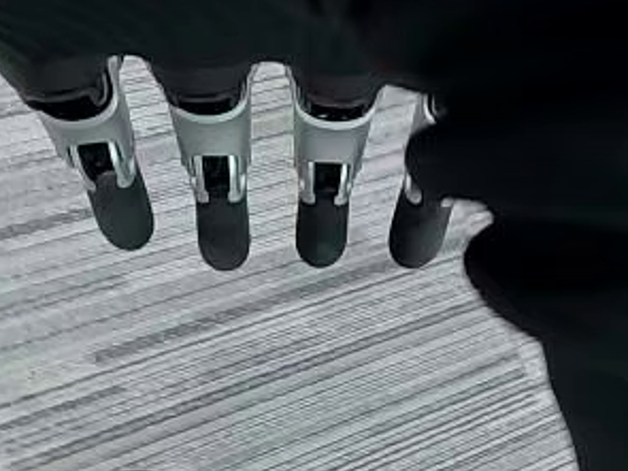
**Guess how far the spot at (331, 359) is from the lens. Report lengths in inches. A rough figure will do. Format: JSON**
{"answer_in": 23}

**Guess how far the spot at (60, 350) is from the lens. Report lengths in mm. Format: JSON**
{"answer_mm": 518}

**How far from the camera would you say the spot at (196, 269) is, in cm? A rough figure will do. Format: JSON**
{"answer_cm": 57}

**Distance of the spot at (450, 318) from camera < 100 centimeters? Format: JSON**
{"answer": true}

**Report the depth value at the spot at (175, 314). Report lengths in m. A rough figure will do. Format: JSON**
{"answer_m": 0.55}

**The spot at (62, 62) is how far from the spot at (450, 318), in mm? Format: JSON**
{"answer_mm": 559}

